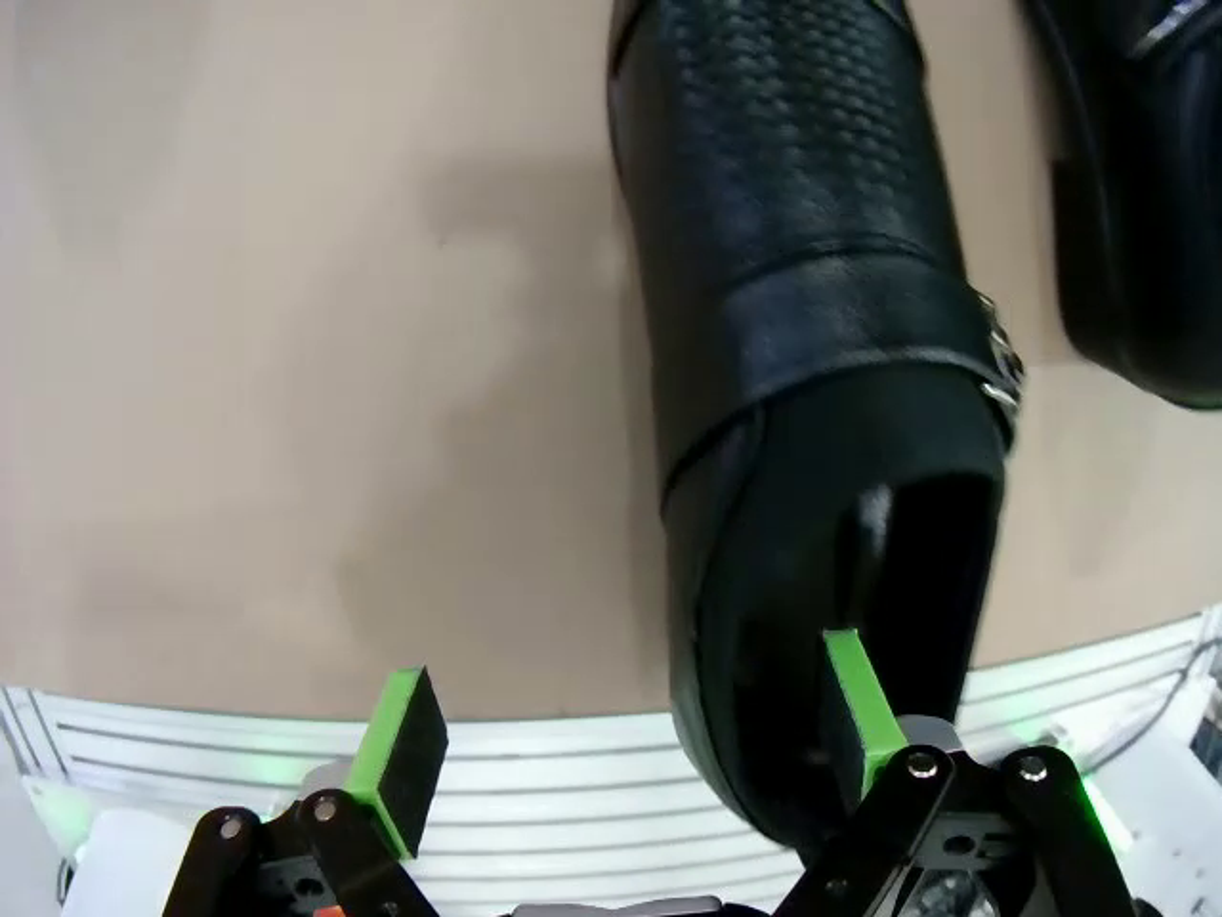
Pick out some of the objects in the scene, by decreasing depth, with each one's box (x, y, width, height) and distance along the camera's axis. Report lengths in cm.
1. black leather shoe: [1023, 0, 199, 409], 14.7 cm
2. black leather shoe: [609, 0, 413, 850], 10.8 cm

